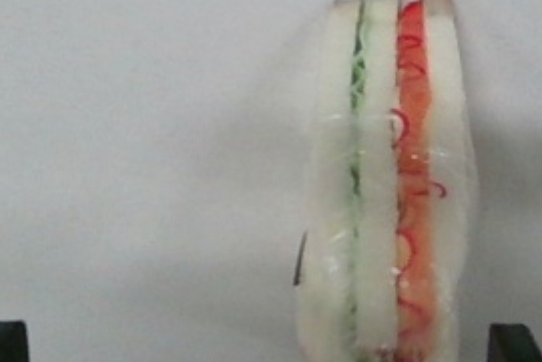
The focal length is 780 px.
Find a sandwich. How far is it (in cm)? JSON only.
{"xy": [386, 212], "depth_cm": 23.7}
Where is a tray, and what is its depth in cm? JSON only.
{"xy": [77, 95], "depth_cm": 31.4}
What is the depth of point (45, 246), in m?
0.325
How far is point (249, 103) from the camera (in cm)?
31.0
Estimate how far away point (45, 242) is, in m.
0.325
